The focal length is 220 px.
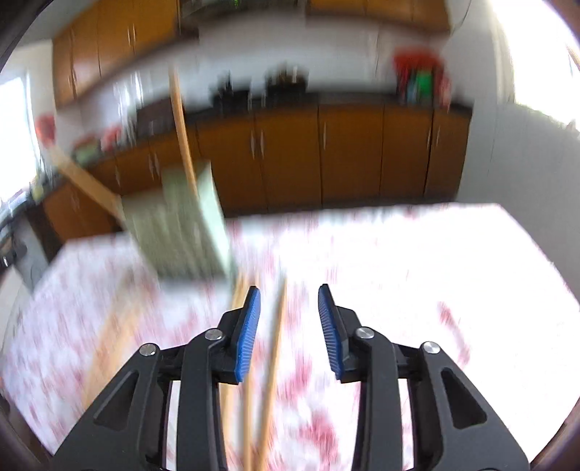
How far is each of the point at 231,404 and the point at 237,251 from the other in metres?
0.234

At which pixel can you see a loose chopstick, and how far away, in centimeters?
(275, 344), 22.2 centimeters

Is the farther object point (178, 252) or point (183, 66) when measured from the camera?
point (183, 66)

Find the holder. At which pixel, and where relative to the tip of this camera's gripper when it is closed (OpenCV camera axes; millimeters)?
[178, 236], offset (-134, -36, 115)

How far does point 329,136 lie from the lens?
1.241m

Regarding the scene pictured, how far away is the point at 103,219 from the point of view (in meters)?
1.491

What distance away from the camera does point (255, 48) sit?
4.221ft

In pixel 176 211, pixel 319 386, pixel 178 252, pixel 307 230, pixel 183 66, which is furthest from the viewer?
pixel 183 66

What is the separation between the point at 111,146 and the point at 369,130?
2.008m

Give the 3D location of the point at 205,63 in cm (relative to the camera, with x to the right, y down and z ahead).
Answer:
(-68.4, -140.5, 133.3)

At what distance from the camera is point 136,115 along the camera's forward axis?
57.91 inches

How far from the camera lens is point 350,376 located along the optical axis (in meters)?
0.064

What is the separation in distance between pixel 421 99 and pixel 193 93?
1847 mm

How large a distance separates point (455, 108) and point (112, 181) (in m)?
2.679

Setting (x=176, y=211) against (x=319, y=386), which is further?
(x=176, y=211)

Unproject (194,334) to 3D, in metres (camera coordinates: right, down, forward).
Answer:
(-0.114, 0.119, 0.234)

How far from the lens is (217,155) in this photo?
4.259 feet

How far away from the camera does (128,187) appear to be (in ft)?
4.556

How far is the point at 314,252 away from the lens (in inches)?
13.28
